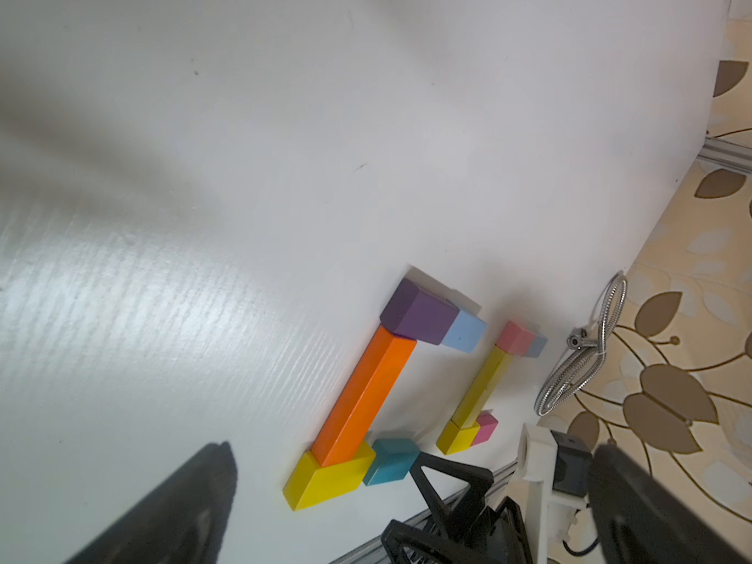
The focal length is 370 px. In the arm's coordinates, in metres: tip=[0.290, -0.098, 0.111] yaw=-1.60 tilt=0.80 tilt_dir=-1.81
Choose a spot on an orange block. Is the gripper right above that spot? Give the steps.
Orange block: at (389, 348)
Going straight down, the gripper lands at: (244, 283)
Offset right in the picture ≈ 0.063 m
Offset up in the picture ≈ -0.078 m
Picture right, in the arm's axes = (cos(yaw), sin(yaw)) = (cos(-1.60), sin(-1.60)) = (-0.029, -1.000)
Picture up, in the arm's axes = (-sin(yaw), cos(yaw)) = (1.000, -0.029)
Move = offset right × picture right + offset up × picture up = 0.063 × (-0.029, -1.000) + (-0.078) × (1.000, -0.029) = (-0.080, -0.061) m
New position = tip + move = (0.290, -0.098) + (-0.080, -0.061) = (0.210, -0.159) m
Length of the move = √((-0.080)² + (-0.061)²) = 0.101 m
Lined up (within 0.02 m)? 0.101 ≥ 0.02, so no
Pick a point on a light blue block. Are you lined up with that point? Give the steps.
Light blue block: at (397, 452)
Going straight down, the gripper lands at: (244, 283)
Offset right in the picture ≈ 0.068 m
Offset up in the picture ≈ -0.202 m
Picture right, in the arm's axes = (cos(yaw), sin(yaw)) = (cos(-1.60), sin(-1.60)) = (-0.029, -1.000)
Picture up, in the arm's axes = (-sin(yaw), cos(yaw)) = (1.000, -0.029)
Move = offset right × picture right + offset up × picture up = 0.068 × (-0.029, -1.000) + (-0.202) × (1.000, -0.029) = (-0.204, -0.062) m
New position = tip + move = (0.290, -0.098) + (-0.204, -0.062) = (0.086, -0.160) m
Length of the move = √((-0.204)² + (-0.062)²) = 0.213 m
Lined up (within 0.02 m)? 0.213 ≥ 0.02, so no
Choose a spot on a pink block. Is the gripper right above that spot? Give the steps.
Pink block: at (488, 426)
Going straight down, the gripper lands at: (244, 283)
Offset right in the picture ≈ 0.208 m
Offset up in the picture ≈ -0.324 m
Picture right, in the arm's axes = (cos(yaw), sin(yaw)) = (cos(-1.60), sin(-1.60)) = (-0.029, -1.000)
Picture up, in the arm's axes = (-sin(yaw), cos(yaw)) = (1.000, -0.029)
Move = offset right × picture right + offset up × picture up = 0.208 × (-0.029, -1.000) + (-0.324) × (1.000, -0.029) = (-0.330, -0.199) m
New position = tip + move = (0.290, -0.098) + (-0.330, -0.199) = (-0.040, -0.297) m
Length of the move = √((-0.330)² + (-0.199)²) = 0.385 m
Lined up (within 0.02 m)? 0.385 ≥ 0.02, so no
